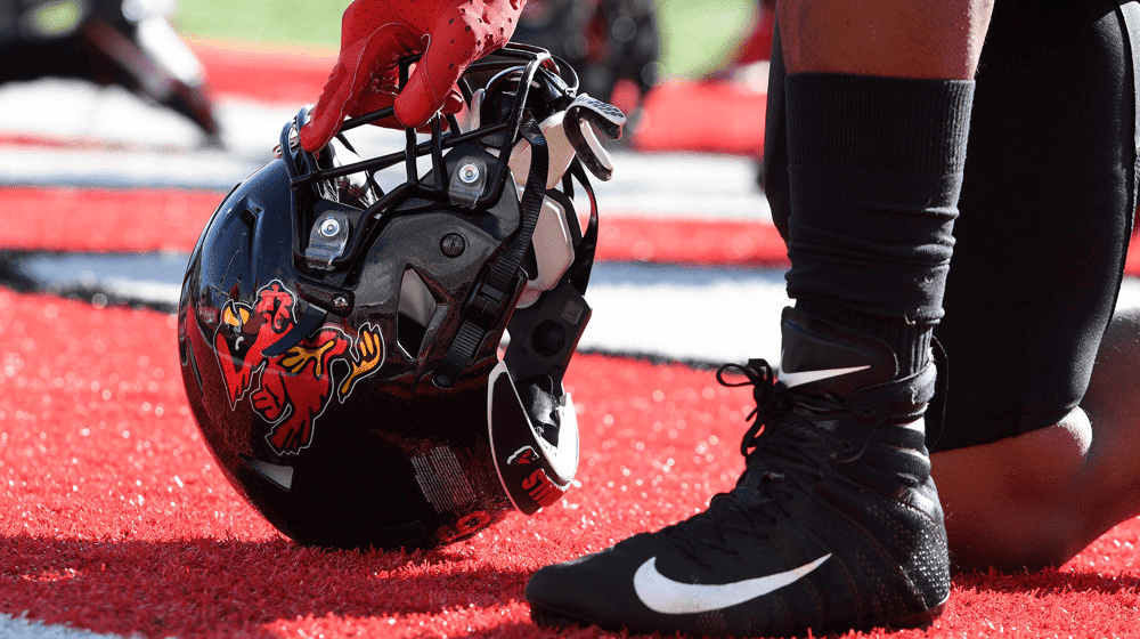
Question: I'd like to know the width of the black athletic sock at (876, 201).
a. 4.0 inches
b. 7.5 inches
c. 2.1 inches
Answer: a

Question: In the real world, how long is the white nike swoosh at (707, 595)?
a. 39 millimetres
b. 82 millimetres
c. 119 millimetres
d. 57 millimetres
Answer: c

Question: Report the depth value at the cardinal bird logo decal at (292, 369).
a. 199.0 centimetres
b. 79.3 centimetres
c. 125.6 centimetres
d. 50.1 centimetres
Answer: c

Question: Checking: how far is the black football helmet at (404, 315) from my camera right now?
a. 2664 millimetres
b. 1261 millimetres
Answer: b

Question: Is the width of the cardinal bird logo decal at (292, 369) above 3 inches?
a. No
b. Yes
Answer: b

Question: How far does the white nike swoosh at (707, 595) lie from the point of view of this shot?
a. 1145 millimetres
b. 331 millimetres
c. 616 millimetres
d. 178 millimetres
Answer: a

